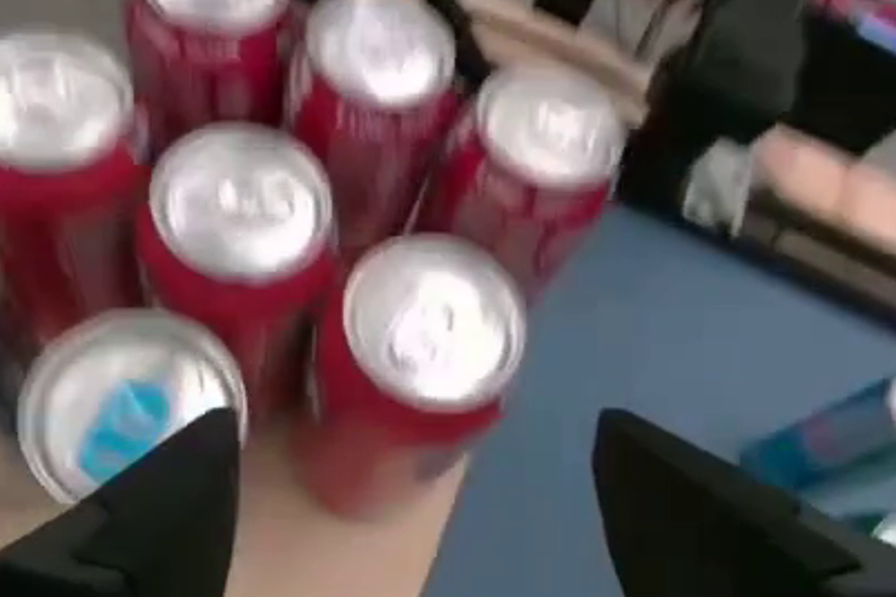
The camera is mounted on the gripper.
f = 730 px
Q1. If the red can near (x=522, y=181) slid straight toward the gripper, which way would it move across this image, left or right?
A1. left

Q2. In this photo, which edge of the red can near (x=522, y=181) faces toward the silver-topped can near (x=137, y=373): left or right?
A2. left

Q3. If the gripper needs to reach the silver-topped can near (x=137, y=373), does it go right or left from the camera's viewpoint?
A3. left

